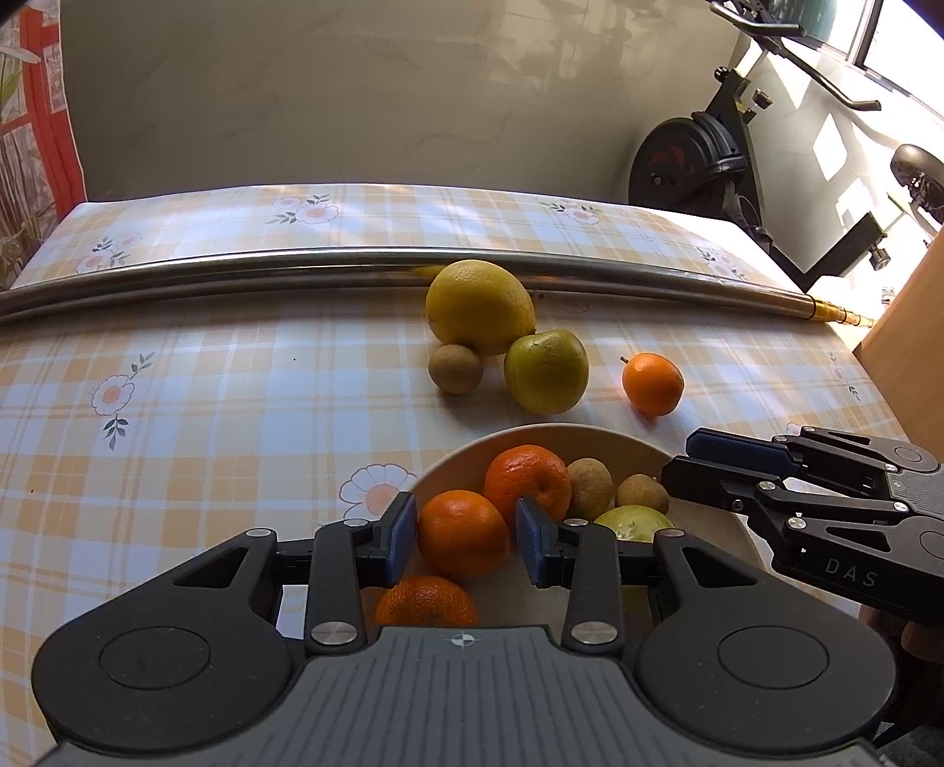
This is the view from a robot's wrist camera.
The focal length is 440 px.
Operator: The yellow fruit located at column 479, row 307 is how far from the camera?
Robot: approximately 23.3 centimetres
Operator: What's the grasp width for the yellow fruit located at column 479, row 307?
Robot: approximately 6.3 centimetres
